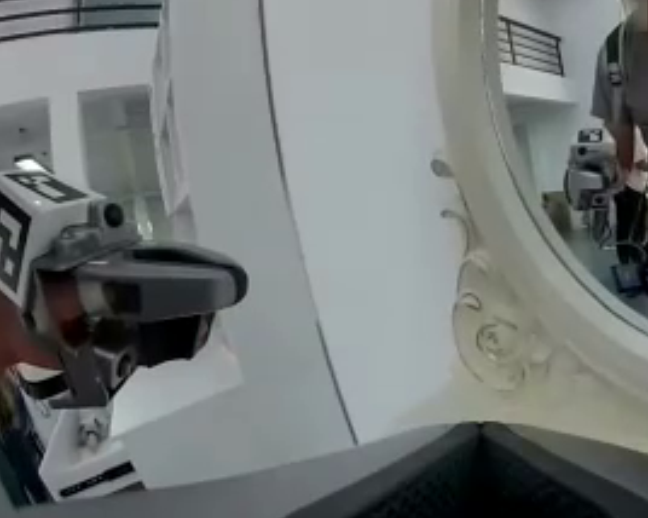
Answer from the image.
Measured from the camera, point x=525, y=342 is 36 cm away.
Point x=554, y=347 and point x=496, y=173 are 20 cm apart.
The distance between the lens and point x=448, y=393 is 53 cm.
